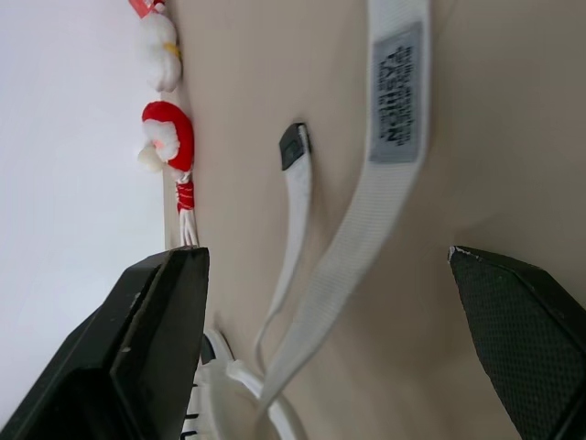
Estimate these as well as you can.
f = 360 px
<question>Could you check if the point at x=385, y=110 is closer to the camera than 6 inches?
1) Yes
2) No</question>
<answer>1</answer>
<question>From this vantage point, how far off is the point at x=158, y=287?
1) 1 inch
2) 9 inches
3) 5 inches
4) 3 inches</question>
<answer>4</answer>
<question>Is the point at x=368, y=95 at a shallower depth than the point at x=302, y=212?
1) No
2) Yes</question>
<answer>2</answer>
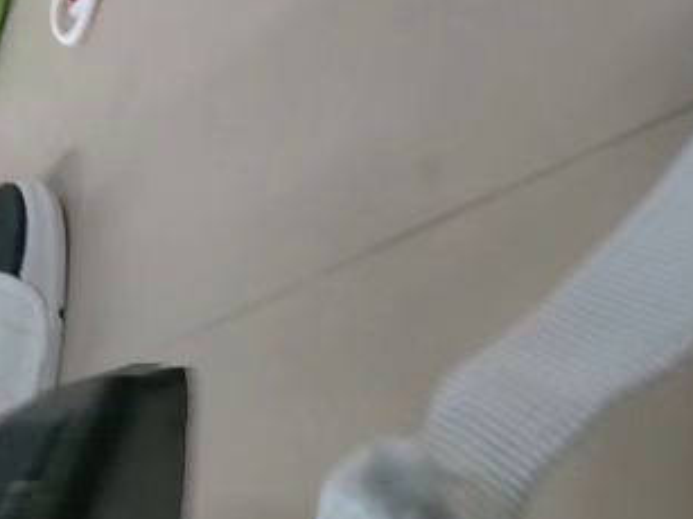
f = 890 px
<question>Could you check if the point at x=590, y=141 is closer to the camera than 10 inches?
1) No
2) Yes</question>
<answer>2</answer>
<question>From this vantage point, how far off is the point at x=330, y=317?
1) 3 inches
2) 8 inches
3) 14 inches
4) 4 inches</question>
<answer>2</answer>
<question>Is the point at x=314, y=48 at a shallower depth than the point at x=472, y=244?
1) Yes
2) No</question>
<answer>2</answer>
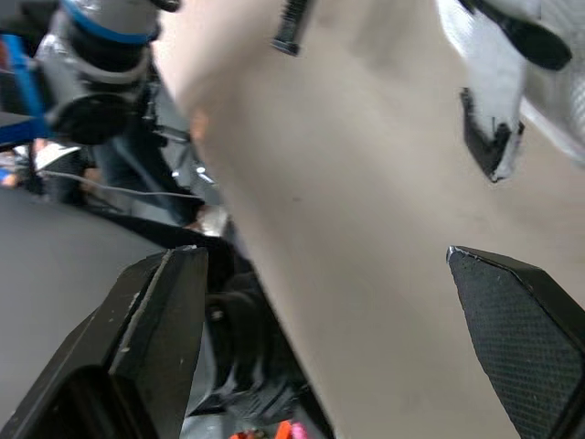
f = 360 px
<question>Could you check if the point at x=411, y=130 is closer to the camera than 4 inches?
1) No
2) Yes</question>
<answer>1</answer>
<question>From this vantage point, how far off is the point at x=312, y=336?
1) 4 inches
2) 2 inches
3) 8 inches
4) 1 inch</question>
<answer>3</answer>
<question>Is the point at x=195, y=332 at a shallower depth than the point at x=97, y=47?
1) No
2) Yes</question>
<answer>2</answer>
